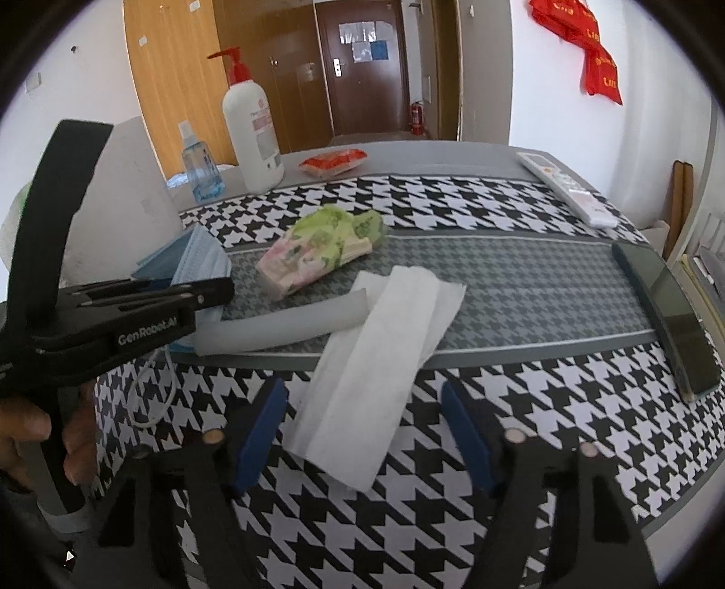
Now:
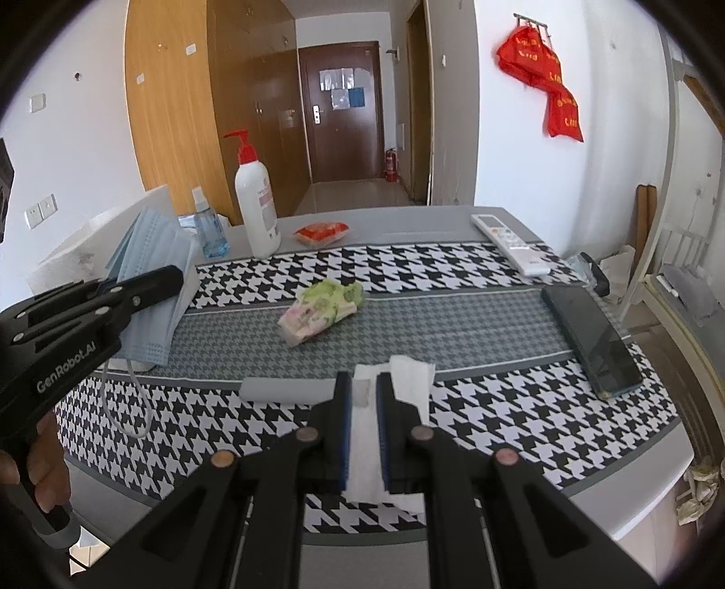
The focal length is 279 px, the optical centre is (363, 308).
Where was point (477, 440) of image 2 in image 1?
hidden
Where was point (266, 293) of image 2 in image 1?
[255, 233]
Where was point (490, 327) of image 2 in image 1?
[559, 286]
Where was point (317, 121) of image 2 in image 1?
[338, 74]
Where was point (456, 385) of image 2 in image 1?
[520, 373]
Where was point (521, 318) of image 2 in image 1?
[594, 278]
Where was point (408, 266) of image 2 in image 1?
[444, 199]
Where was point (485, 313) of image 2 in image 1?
[549, 266]
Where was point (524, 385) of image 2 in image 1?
[607, 377]
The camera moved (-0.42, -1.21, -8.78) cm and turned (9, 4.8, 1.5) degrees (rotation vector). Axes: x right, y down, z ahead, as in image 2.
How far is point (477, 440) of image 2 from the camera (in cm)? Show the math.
Same point in image 1: hidden, so can't triangulate
Depth by eye: about 17.2 cm
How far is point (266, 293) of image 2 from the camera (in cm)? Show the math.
Same point in image 1: (255, 233)
Lens distortion: too large to triangulate
Depth by eye: about 32.6 cm
